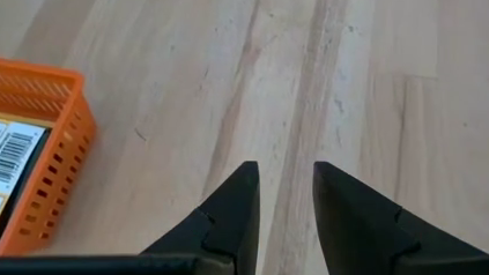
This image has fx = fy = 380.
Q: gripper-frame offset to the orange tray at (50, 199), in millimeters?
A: Left: 129 millimeters, then down: 72 millimeters, then forward: 94 millimeters.
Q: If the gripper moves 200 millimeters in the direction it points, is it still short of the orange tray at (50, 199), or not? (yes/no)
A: No.
